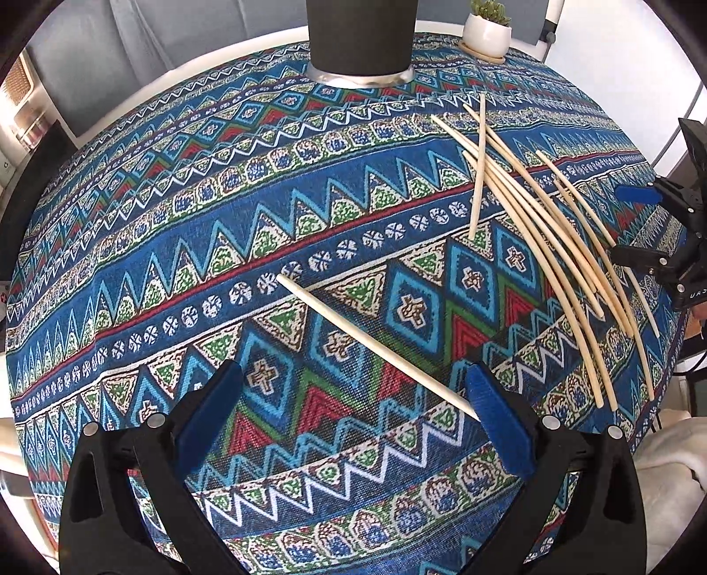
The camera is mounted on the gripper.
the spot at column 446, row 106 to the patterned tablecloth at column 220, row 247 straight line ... 219 millimeters
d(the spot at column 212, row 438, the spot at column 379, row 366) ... 75 millimeters
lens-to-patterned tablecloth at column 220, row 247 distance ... 139 millimeters
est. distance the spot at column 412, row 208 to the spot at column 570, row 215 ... 133 millimeters
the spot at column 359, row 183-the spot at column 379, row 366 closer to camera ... the spot at column 379, row 366
